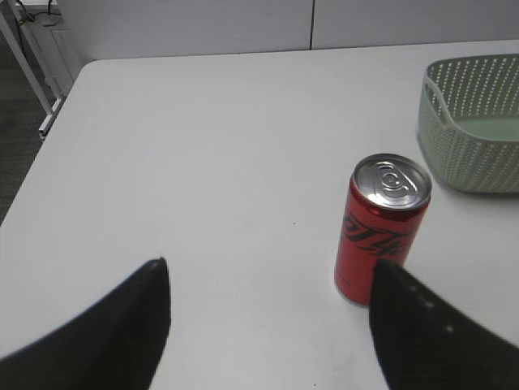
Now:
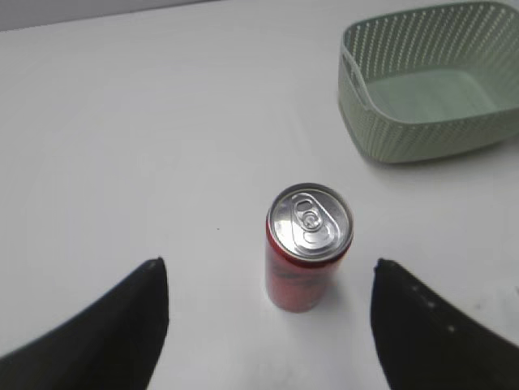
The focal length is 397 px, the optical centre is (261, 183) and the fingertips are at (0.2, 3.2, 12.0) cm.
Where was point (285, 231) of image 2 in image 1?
[367, 187]
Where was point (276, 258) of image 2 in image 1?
[357, 211]
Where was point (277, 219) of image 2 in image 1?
[361, 178]
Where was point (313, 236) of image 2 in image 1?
[393, 192]
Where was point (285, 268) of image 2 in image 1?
[364, 223]
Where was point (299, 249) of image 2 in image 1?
[380, 201]
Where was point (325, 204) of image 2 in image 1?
[404, 171]
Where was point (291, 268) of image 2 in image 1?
[371, 222]
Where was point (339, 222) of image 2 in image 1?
[416, 184]
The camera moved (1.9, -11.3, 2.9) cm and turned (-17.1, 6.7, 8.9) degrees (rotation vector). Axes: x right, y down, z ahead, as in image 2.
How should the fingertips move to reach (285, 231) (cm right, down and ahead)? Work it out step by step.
Same point in image 1: (367, 187)
Lens distortion: small
Corrected for the turn = (367, 187) rotated by (17.1, -6.7, -8.9) degrees = (312, 53)
Shift in y = 53 - 231 = -178 px
Pixels from centre = 53 - 183 = -130 px
Depth = (focal length * move down - pixels from centre * move ahead) / shift = (397 * (-11.3) - (-130) * 2.9) / (-178) = (-4486.1 - (-377)) / (-178) = -4109.1 / (-178) = 23.1 cm
Right of the camera = (x - centre x) * depth / focal length = (285 - 261) * 23.1 / 397 = 1.4 cm
Down from the camera = (y - centre y) * depth / focal length = (231 - 183) * 23.1 / 397 = 2.8 cm
From the fingertips = (right, down, depth) - fingertips = (1.4, 2.8, 23.1) - (0.2, 3.2, 12.0) = (1.2, -0.4, 11.1) cm
Between the fingers? no
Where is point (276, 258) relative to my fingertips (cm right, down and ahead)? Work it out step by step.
Same point in image 1: (357, 211)
Lens distortion: small
Corrected for the turn = (357, 211) rotated by (17.1, -6.7, -8.9) degrees = (305, 80)
Shift in y = 80 - 258 = -178 px
Pixels from centre = 80 - 183 = -103 px
Depth = (focal length * move down - pixels from centre * move ahead) / shift = (397 * (-11.3) - (-103) * 2.9) / (-178) = (-4486.1 - (-298.7)) / (-178) = -4187.4 / (-178) = 23.5 cm
Right of the camera = (x - centre x) * depth / focal length = (276 - 261) * 23.5 / 397 = 0.9 cm
Down from the camera = (y - centre y) * depth / focal length = (258 - 183) * 23.5 / 397 = 4.4 cm
From the fingertips = (right, down, depth) - fingertips = (0.9, 4.4, 23.5) - (0.2, 3.2, 12.0) = (0.7, 1.2, 11.5) cm
Between the fingers? no
